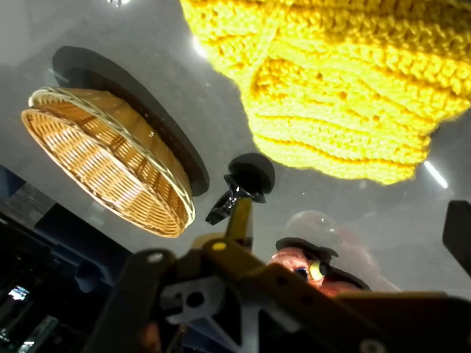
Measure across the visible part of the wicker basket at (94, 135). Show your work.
Real size ≈ 21.1 cm
Opposite edges: (43, 88), (188, 224)
Size in the image = √((188 − 43)² + (224 − 88)²) = 199 px
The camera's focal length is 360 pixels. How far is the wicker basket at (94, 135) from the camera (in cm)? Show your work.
Distance from the camera = focal length × real size / size in the image = 360 × 21.1 / 199 = 38.2 cm
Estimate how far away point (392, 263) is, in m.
0.451
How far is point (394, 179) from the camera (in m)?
0.302
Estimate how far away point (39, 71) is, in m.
0.442
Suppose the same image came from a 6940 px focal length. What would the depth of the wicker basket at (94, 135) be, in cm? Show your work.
Distance from the camera = focal length × real size / size in the image = 6940 × 21.1 / 199 = 735.8 cm
